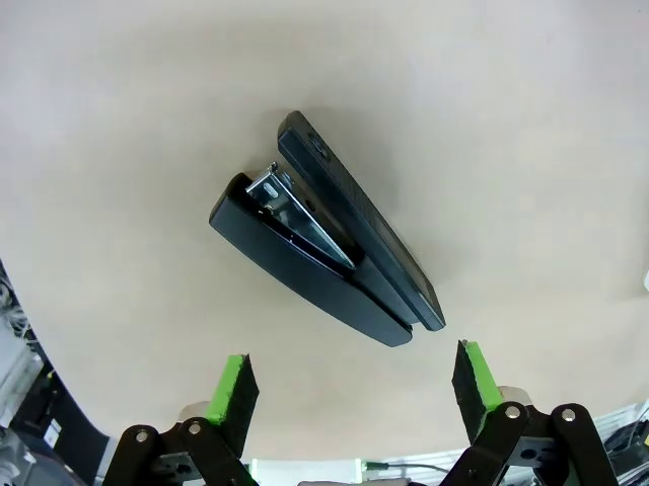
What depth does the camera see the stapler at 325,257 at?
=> 15.8 centimeters
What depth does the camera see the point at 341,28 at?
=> 13.2 centimeters
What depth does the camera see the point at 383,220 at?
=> 17.2 centimeters
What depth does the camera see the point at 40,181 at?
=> 15.5 centimeters
